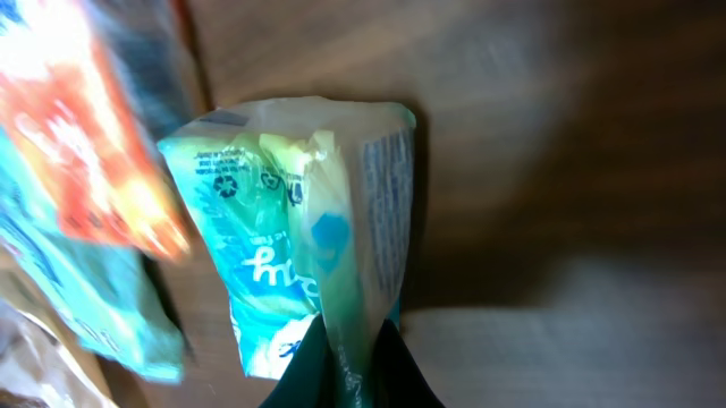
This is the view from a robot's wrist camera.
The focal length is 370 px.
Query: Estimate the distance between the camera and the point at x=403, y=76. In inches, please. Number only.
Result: 3.0
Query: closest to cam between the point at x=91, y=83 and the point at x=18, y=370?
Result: point at x=91, y=83
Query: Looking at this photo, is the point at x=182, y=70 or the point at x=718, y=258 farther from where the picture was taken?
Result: point at x=182, y=70
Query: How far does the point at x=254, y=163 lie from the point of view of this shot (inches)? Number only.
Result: 2.8
